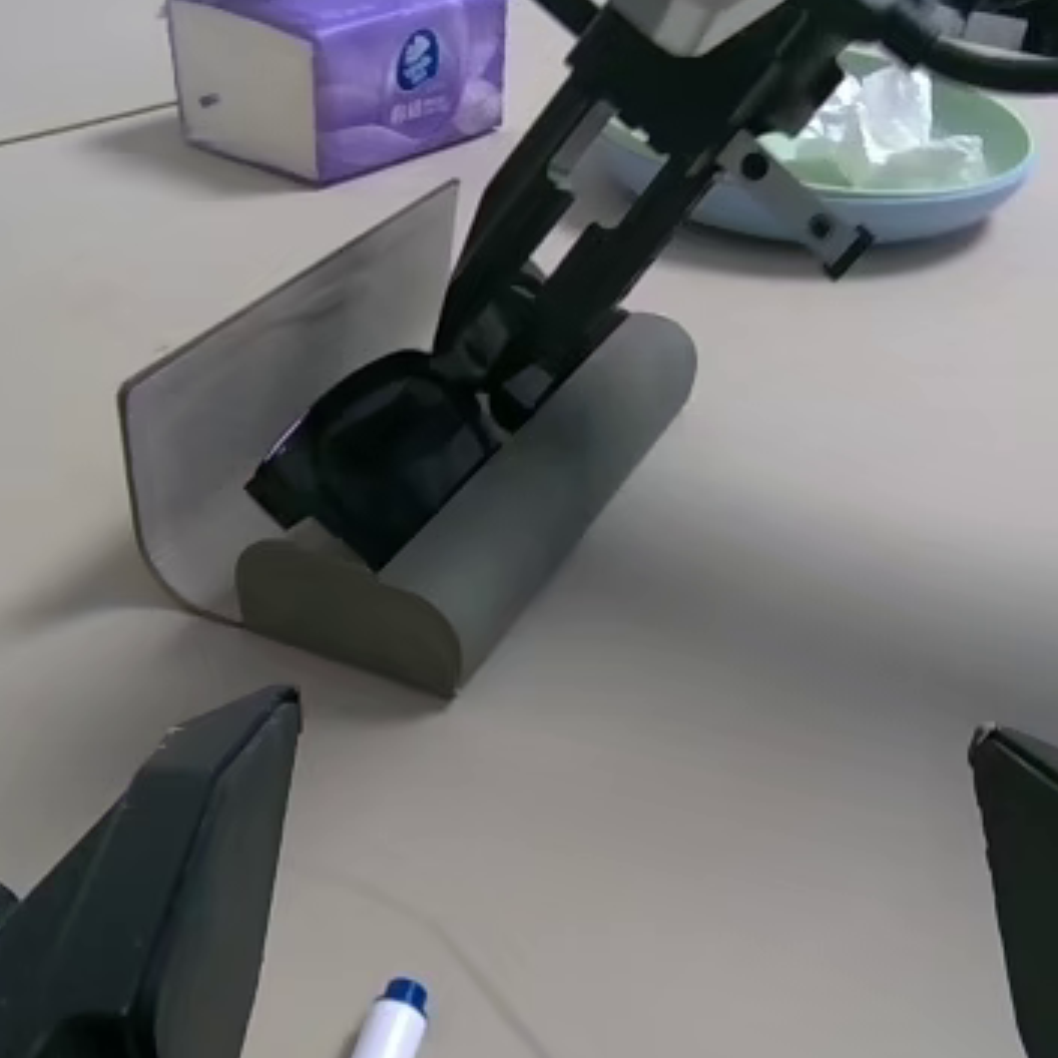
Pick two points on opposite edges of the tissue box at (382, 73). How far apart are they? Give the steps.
Real span ~ 14.5 cm
Edges: (177, 86), (501, 66)
Apparent span = sqrt((501 - 177)**2 + (86 - 66)**2) = 325 px
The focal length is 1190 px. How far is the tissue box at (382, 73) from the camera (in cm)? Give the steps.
Distance = focal length * real span / apparent span = 1190 * 14.5 / 325 = 53.1 cm
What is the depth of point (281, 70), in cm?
48.0
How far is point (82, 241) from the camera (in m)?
0.454
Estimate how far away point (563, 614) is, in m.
0.297
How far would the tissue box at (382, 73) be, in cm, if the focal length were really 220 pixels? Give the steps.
Distance = focal length * real span / apparent span = 220 * 14.5 / 325 = 9.8 cm
